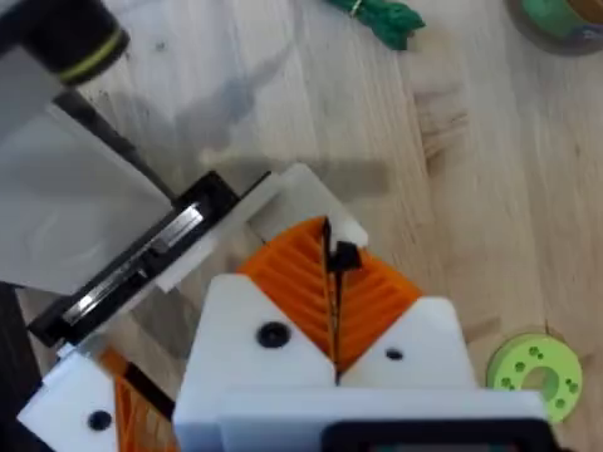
Estimate the distance between the camera and the black screw at 343,256.
=> 17.8 centimeters
Please give distance of point 258,122 from the black screw at 343,256.
=> 23.5 centimeters
Is it point 422,386 or point 258,122 that's closer to the camera?
=> point 422,386
So how far away from us is point 150,139 in this picture?
=> 38.0 centimeters
